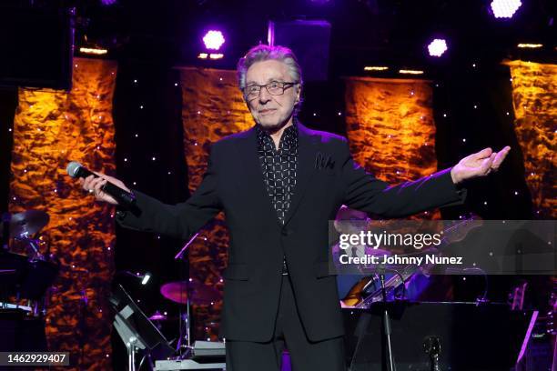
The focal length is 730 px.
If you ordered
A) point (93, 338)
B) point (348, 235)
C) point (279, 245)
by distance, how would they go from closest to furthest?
point (279, 245) → point (348, 235) → point (93, 338)

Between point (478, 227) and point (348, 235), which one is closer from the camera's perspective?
point (348, 235)

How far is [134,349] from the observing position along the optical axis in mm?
5566

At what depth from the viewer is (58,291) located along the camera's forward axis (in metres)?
7.59

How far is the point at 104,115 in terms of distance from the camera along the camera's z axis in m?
7.85

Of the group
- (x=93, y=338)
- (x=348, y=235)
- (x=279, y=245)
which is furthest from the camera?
(x=93, y=338)

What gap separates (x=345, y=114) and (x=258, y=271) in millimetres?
6170

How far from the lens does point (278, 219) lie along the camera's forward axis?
240cm

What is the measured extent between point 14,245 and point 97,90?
6.05ft

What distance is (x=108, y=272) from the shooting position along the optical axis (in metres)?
7.73

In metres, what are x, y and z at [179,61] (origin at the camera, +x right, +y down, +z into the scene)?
(-1.07, -1.35, 7.97)

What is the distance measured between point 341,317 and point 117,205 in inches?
33.1

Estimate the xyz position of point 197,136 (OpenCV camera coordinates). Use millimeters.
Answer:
(-883, -534, 8047)

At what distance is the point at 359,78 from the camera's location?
8.48 metres

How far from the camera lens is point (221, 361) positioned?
5258mm

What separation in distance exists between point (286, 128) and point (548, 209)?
667 centimetres

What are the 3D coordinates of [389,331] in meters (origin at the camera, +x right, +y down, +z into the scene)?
(0.57, 0.75, 3.78)

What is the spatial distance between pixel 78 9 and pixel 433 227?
14.4 ft

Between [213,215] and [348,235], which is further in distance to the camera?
[348,235]

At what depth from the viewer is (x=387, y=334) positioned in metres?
3.76

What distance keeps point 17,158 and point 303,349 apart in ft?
20.0

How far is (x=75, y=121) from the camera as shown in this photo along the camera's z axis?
25.7ft

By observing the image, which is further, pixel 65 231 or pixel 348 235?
pixel 65 231
